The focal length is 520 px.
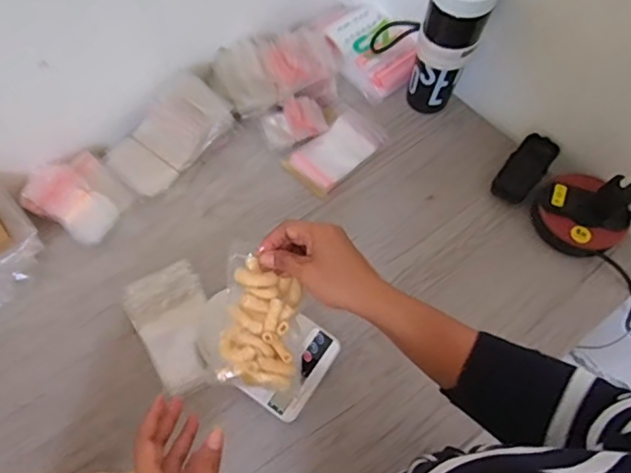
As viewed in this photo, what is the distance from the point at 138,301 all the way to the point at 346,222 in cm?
33.2

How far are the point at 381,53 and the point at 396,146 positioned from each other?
17.9 cm

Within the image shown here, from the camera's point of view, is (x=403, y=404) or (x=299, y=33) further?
(x=299, y=33)

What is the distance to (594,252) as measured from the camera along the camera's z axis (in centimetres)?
79.0

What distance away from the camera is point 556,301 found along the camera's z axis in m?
0.76

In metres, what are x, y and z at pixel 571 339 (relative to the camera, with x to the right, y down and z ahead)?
(0.338, 0.139, 0.750)

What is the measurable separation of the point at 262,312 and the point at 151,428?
15.2 centimetres

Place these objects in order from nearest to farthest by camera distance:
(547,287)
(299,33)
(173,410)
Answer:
1. (173,410)
2. (547,287)
3. (299,33)

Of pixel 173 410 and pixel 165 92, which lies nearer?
pixel 173 410

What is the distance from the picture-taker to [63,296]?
2.404ft

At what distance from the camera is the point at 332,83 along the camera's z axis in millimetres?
878

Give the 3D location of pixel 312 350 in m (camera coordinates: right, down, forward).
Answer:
(-0.006, 0.155, 0.708)

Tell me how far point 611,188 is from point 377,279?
46.2 cm

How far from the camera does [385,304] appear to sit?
48.0cm

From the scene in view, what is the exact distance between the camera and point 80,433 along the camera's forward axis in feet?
2.15

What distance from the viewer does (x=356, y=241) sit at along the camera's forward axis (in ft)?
2.64

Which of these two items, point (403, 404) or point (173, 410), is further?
point (403, 404)

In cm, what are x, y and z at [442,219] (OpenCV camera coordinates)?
(18.4, -2.4, 80.7)

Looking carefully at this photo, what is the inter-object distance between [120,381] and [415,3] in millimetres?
750

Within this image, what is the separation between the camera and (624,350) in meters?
1.03

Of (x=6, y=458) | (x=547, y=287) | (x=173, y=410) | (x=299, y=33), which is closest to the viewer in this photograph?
(x=173, y=410)

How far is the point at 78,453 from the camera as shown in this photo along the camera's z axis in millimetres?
642

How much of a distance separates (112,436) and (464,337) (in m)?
0.47
